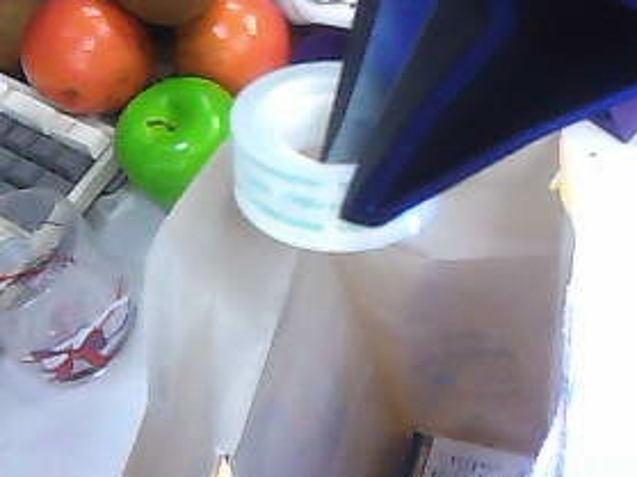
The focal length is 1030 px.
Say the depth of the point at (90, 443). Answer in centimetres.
59.9 centimetres
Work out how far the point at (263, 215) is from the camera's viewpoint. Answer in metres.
0.222 metres
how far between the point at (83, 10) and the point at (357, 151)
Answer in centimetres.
47.5 centimetres
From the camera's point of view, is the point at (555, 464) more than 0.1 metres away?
yes
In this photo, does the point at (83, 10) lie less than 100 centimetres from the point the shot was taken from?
yes
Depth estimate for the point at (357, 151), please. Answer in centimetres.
20.8 centimetres
